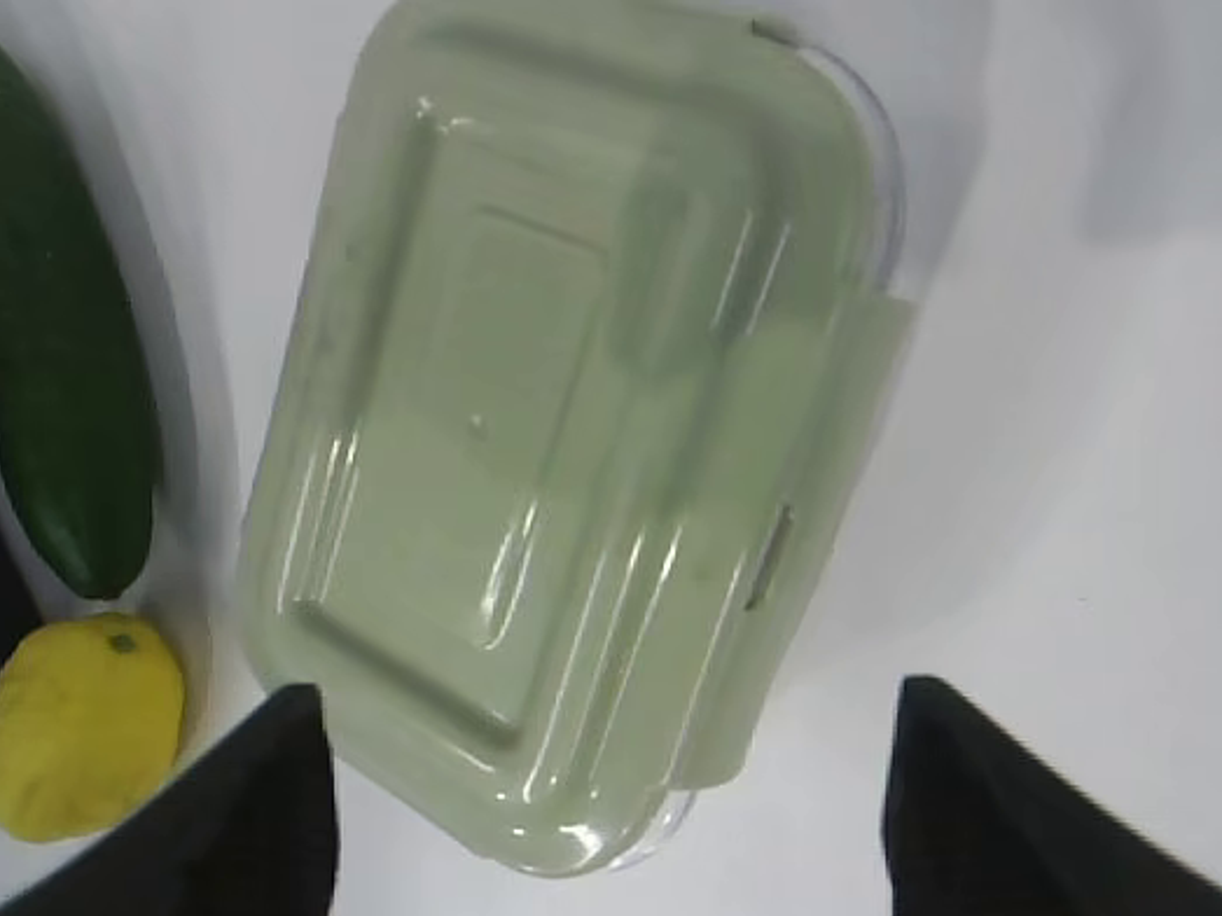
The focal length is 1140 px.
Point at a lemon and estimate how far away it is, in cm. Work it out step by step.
Location: (80, 734)
Edges: (81, 620), (81, 835)
Size in the image = 835 − 620 = 215 px
Physical size ≈ 5.7 cm
Distance from the camera = focal length × physical size ÷ size in the image = 1140 × 5.7 ÷ 215 = 30.2 cm
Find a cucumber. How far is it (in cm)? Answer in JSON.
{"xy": [17, 244], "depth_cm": 29.2}
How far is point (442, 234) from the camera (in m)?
0.188
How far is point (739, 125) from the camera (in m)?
0.160
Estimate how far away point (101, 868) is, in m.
0.084
